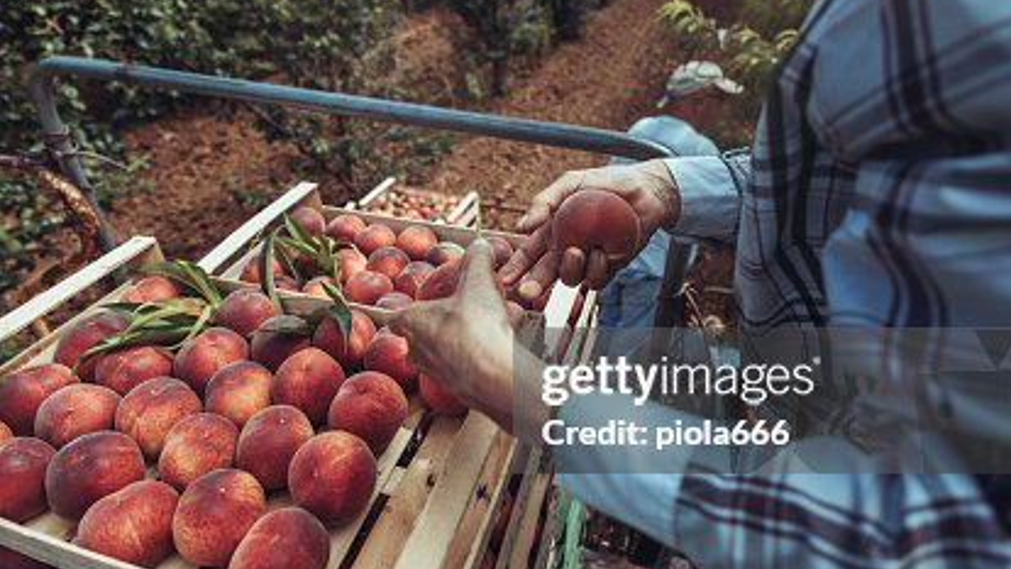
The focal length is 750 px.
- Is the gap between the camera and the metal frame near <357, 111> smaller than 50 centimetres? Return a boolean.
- False
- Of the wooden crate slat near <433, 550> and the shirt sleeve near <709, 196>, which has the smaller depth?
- The wooden crate slat.
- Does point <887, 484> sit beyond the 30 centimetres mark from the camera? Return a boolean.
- True
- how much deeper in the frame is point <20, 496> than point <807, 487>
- Approximately 31.2 centimetres.
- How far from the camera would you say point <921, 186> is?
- Approximately 50.1 centimetres.
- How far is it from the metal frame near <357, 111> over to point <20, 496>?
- Approximately 68.2 centimetres.
